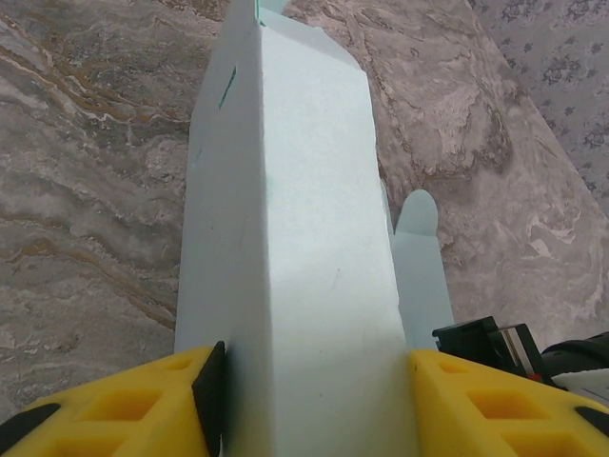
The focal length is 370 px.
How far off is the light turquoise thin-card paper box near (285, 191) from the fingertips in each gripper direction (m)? left by 0.007 m / up by 0.042 m / forward by 0.015 m
